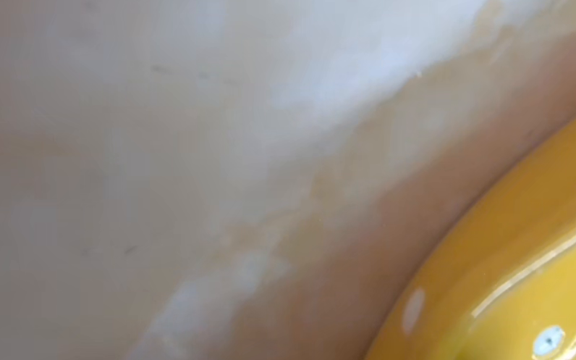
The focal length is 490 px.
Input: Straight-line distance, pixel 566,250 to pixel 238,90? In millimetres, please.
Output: 52 millimetres
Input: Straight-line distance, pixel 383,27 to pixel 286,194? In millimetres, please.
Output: 27 millimetres
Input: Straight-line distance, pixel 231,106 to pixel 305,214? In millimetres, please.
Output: 20 millimetres
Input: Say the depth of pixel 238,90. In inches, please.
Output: 2.7 inches
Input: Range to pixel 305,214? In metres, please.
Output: 0.079 metres
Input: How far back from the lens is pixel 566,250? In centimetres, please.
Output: 6.6 centimetres
